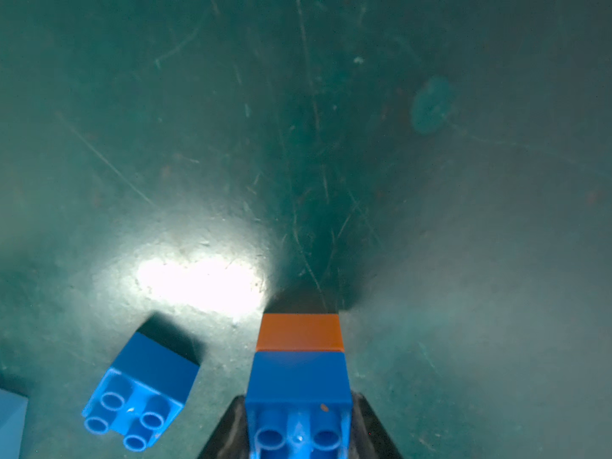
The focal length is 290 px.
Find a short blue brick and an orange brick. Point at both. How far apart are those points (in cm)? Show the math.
Short blue brick: at (139, 397), depth: about 11.5 cm
Orange brick: at (289, 332), depth: about 11.2 cm
Gap across the image: about 6.6 cm
Depth gap = 11.5 - 11.2 = 0.3 cm
Distance = sqrt(gap across the image^2 + depth gap^2) = sqrt(6.6^2 + 0.3^2) = 6.6 cm
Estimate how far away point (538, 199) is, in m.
0.10
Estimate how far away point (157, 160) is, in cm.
9.8
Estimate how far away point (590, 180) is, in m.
0.10
